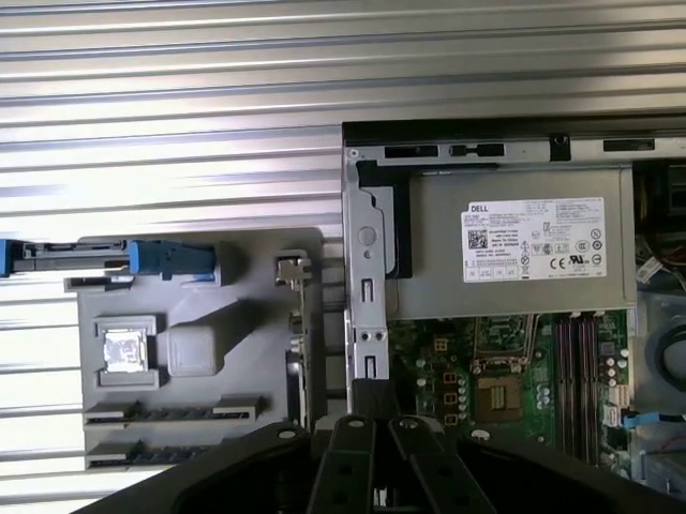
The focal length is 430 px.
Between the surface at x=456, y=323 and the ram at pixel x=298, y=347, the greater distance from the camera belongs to the surface at x=456, y=323.
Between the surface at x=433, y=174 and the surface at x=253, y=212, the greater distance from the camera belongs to the surface at x=253, y=212.
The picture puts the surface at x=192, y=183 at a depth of fifteen inches.
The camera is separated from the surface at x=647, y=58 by fifteen inches.
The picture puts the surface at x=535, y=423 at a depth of fifteen inches.
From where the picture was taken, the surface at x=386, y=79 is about fifteen inches away.
